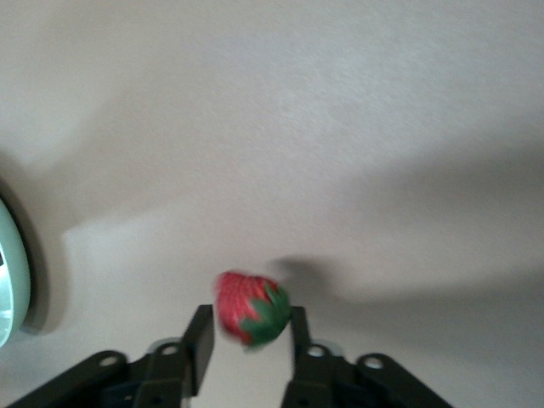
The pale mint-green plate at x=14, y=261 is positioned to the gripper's left.
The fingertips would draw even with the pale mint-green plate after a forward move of 114 millimetres.
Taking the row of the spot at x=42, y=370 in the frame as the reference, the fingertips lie above it.
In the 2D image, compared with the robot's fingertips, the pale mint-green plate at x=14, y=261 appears higher.
